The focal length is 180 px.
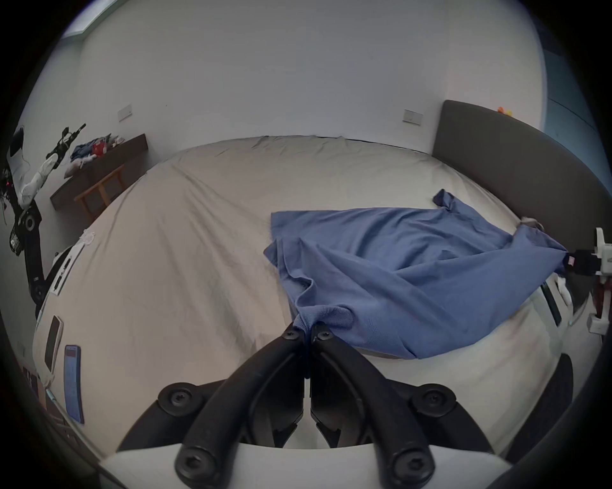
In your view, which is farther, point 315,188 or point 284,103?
point 284,103

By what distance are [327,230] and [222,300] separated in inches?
7.84

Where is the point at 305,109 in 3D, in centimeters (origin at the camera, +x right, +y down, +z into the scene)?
(-0.6, -85.4, 92.8)

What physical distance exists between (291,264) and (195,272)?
162 mm

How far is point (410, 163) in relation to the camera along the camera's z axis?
0.771 m

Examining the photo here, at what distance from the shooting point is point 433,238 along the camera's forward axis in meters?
0.287

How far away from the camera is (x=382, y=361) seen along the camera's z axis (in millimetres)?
174

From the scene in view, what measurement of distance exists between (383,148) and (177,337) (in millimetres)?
1256

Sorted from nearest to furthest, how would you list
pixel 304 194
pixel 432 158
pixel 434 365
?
pixel 434 365 < pixel 304 194 < pixel 432 158

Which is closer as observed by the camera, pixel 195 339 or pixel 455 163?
pixel 195 339

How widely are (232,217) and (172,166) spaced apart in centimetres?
70.9

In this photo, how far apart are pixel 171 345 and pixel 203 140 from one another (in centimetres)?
128.4

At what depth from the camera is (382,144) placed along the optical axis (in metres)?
1.093

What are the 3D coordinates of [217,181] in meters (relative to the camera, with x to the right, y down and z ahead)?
(-0.286, -0.204, 0.516)

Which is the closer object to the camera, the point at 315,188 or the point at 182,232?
the point at 182,232

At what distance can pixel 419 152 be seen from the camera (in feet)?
3.434

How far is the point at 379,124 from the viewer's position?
1009mm

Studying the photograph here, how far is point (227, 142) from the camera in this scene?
95.4cm

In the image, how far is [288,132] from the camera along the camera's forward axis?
3.384 ft

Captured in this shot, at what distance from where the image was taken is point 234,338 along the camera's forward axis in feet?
0.625

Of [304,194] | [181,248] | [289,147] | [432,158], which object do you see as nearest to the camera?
[181,248]

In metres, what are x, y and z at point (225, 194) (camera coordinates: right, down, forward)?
(-0.218, -0.136, 0.447)

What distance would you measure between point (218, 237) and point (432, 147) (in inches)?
63.74
